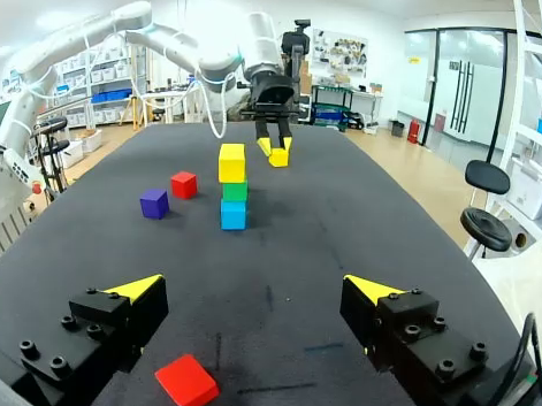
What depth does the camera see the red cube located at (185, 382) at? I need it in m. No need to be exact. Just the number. 0.1
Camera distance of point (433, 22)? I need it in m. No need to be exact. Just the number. 2.9
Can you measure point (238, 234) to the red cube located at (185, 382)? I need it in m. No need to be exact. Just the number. 0.2
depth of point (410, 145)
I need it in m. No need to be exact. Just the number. 3.9
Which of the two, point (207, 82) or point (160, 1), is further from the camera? point (160, 1)
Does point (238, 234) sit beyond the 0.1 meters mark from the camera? Yep
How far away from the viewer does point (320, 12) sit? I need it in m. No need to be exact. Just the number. 3.6
